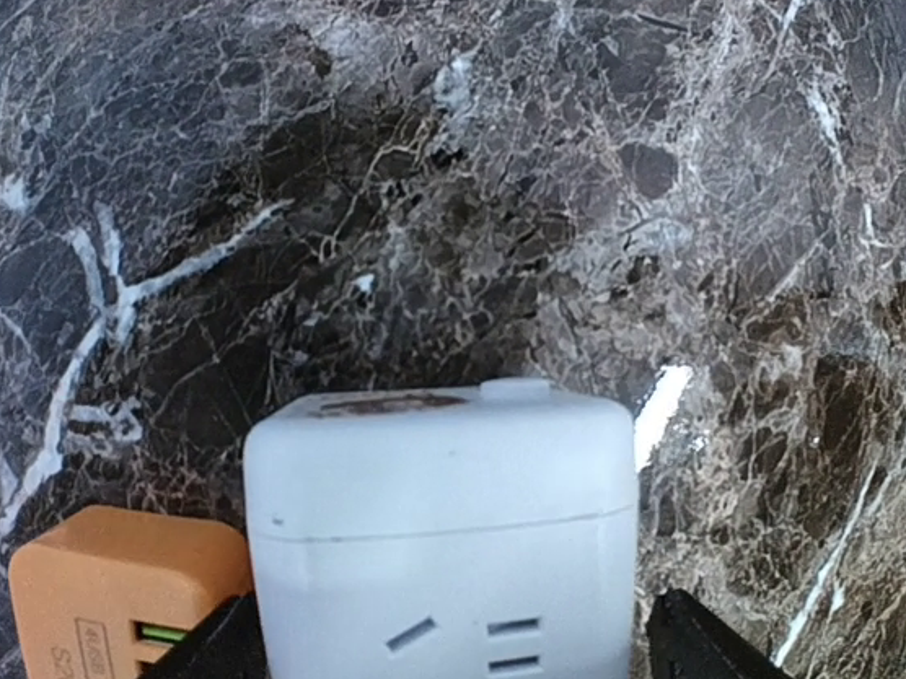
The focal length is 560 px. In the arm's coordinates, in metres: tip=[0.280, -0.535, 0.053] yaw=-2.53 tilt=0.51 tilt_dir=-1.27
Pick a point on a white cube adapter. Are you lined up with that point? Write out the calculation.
White cube adapter: pixel (444, 534)
Spot straight below the gripper: (464, 628)
Offset right in the picture ≈ -0.007 m
Offset up in the picture ≈ 0.027 m
Picture right, in the arm's axes = (cos(yaw), sin(yaw)) = (cos(-2.53), sin(-2.53)) = (-0.819, -0.574)
Picture up, in the arm's axes = (-sin(yaw), cos(yaw)) = (0.574, -0.819)
Move = offset right × picture right + offset up × picture up = -0.007 × (-0.819, -0.574) + 0.027 × (0.574, -0.819) = (0.021, -0.018) m
Goal = tip + move = (0.280, -0.535) + (0.021, -0.018) = (0.301, -0.553) m
Distance to move = √(0.021² + (-0.018)²) = 0.028 m
Lined up (within 0.02 m)? 0.028 ≥ 0.02, so no
